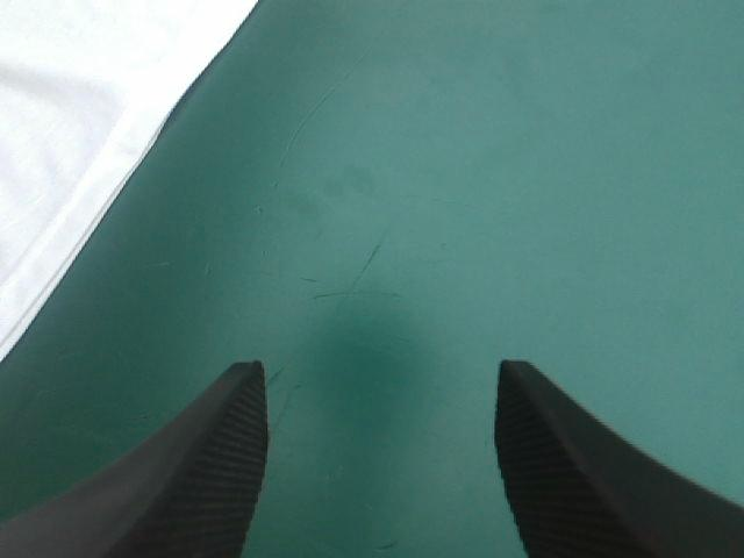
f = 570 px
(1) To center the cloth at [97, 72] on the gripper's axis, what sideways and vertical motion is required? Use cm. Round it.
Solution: Go 16cm to the left and 5cm up.
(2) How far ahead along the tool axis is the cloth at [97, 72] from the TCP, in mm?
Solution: Estimated 237mm.
